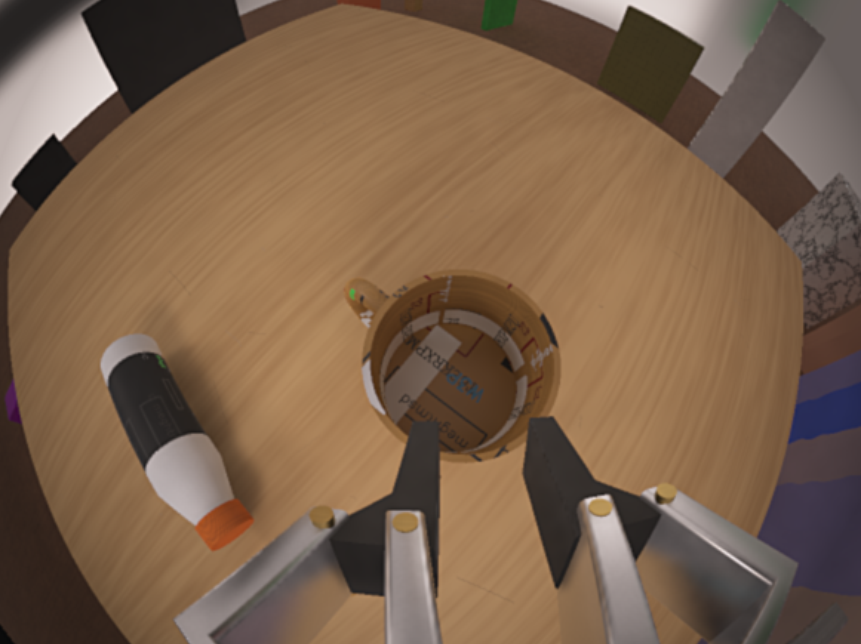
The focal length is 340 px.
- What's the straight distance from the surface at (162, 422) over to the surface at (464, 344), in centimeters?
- 16.6 centimetres
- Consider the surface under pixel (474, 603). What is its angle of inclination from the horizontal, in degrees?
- 0°
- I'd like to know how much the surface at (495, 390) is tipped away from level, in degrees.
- 0°
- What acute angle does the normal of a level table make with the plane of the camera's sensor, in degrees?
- 69°
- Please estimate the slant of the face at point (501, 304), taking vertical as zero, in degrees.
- 0°
